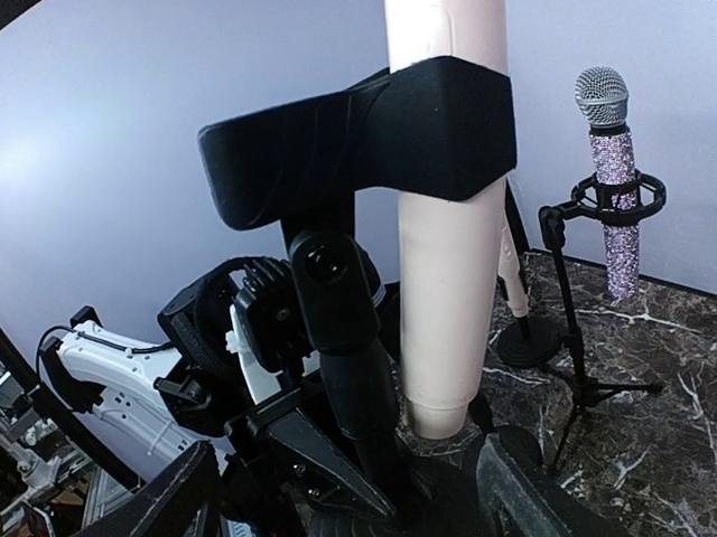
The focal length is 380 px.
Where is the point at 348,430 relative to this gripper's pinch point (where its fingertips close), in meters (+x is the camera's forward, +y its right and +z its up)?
(0.041, 0.000, -0.008)

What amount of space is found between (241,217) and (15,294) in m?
0.678

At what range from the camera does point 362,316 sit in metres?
0.116

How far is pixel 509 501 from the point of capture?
0.080 m

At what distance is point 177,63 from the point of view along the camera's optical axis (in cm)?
52.6

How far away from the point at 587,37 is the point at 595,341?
47.5cm

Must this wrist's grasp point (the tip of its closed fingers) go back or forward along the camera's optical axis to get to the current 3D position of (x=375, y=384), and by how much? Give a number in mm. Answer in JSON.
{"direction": "forward", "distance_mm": 31}

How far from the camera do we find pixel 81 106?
47.9 cm

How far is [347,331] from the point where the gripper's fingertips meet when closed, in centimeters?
4.0

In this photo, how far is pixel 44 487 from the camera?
79.9 centimetres

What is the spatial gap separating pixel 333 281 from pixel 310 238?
0.046ft

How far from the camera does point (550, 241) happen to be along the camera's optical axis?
32.1 cm

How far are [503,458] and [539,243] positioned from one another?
85.2cm

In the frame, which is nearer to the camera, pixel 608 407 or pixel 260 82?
pixel 608 407

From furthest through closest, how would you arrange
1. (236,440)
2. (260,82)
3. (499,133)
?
(260,82)
(236,440)
(499,133)

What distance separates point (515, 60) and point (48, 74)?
2.641 feet

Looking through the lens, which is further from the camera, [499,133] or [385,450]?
[385,450]

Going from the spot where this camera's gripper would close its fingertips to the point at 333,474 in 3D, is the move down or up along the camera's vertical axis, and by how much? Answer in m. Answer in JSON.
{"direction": "down", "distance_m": 0.043}

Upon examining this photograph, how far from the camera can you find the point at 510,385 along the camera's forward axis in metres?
0.546

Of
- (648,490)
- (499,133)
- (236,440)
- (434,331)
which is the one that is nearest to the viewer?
(499,133)

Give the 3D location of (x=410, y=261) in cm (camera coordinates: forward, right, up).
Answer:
(11.0, 1.8, 0.2)

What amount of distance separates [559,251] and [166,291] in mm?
584

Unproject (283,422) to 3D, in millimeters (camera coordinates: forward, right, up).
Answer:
(185, -33, -78)

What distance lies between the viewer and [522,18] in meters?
0.501

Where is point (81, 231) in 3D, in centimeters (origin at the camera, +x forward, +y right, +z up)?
(52.4, -43.8, 6.3)

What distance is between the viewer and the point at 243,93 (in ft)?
1.913

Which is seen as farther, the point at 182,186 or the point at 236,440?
the point at 182,186
